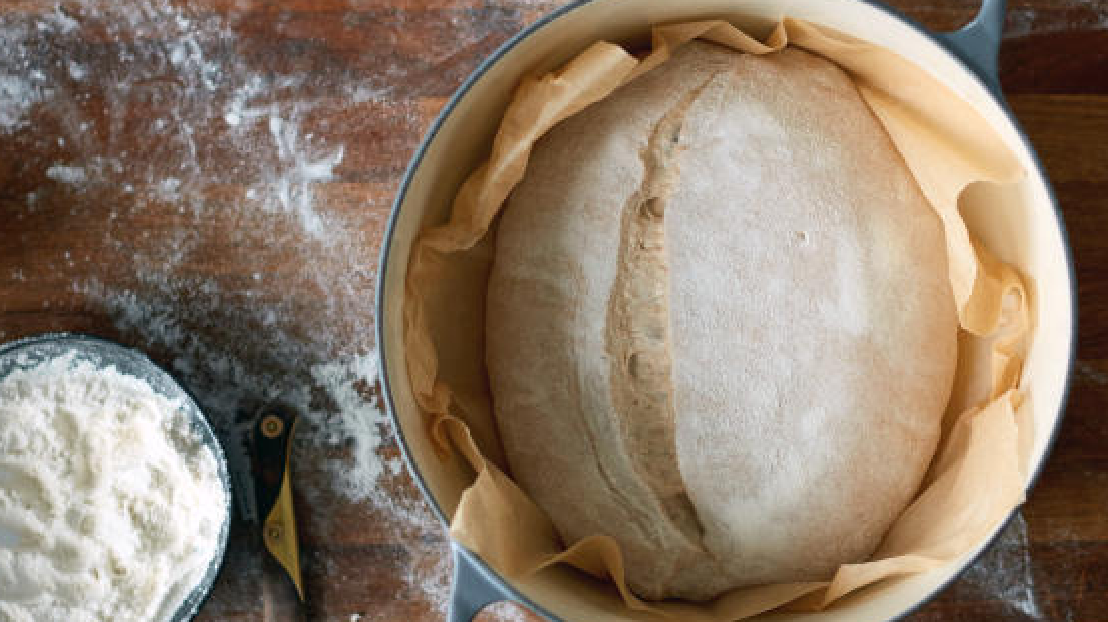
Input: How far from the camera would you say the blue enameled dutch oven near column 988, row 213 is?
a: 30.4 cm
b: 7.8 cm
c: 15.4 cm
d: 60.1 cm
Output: d: 60.1 cm
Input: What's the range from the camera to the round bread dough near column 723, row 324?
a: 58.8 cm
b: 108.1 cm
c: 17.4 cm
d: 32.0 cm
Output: a: 58.8 cm
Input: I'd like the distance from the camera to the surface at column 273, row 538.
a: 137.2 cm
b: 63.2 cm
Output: b: 63.2 cm
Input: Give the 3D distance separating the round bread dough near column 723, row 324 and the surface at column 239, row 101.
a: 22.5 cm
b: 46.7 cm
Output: a: 22.5 cm
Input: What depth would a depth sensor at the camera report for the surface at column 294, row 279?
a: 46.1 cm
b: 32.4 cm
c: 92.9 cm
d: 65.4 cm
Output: d: 65.4 cm
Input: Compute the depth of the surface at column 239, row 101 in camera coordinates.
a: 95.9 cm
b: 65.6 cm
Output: b: 65.6 cm
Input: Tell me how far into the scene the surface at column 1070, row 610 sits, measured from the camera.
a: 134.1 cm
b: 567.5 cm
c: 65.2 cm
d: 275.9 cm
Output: c: 65.2 cm
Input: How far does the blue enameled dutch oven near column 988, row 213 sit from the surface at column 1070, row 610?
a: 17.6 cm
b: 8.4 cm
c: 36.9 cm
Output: a: 17.6 cm
